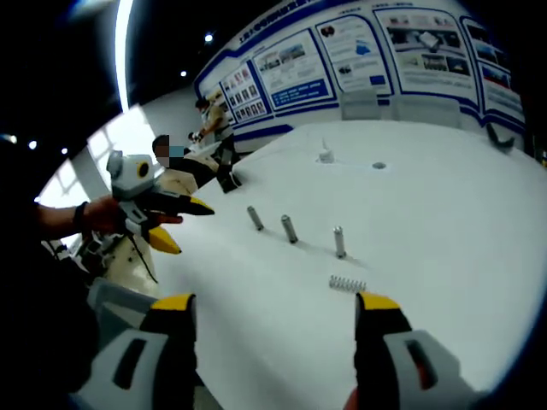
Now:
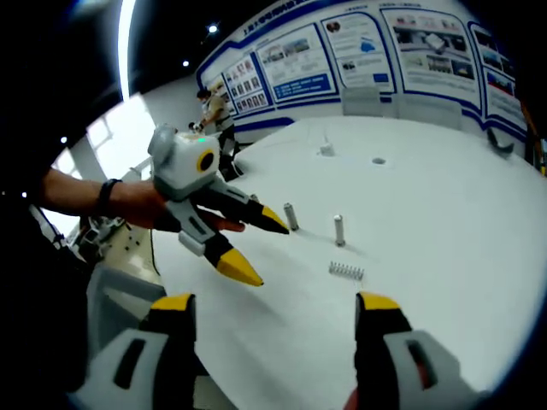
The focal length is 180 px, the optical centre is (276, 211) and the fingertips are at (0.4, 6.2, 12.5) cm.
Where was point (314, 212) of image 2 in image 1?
[314, 223]
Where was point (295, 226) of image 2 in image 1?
[294, 239]
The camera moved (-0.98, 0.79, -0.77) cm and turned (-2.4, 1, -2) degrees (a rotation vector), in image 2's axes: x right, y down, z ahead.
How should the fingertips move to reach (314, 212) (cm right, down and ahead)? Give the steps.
In image 1: (314, 223)
Lens distortion: small
With the camera's turn undone = (314, 223) rotated by (2.4, -1, 2) degrees = (310, 217)
Disparity in y = 217 − 212 = 5 px, too small to triangulate
Depth by eye ≈ 35.7 cm
Right of the camera ≈ 7.8 cm
Down from the camera ≈ 0.1 cm
Offset = (right, down, depth) − fingertips = (7.8, 0.1, 35.7) − (0.4, 6.2, 12.5) = (7.4, -6.1, 23.2) cm
Is that point where the fingertips would close? no
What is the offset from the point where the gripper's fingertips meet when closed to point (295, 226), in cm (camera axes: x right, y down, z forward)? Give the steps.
In image 1: (294, 239)
Lens distortion: small
With the camera's turn undone = (294, 239) rotated by (2.4, -1, 2) degrees = (290, 232)
Disparity in y = 232 − 226 = 6 px, too small to triangulate
Depth by eye ≈ 32.9 cm
Right of the camera = (x − centre x) × depth ÷ focal length = (295 − 276) × 32.9 ÷ 180 = 3.5 cm
Down from the camera = (y − centre y) × depth ÷ focal length = (226 − 211) × 32.9 ÷ 180 = 2.7 cm
Offset = (right, down, depth) − fingertips = (3.5, 2.7, 32.9) − (0.4, 6.2, 12.5) = (3.1, -3.5, 20.4) cm
Is that point where the fingertips would close? no
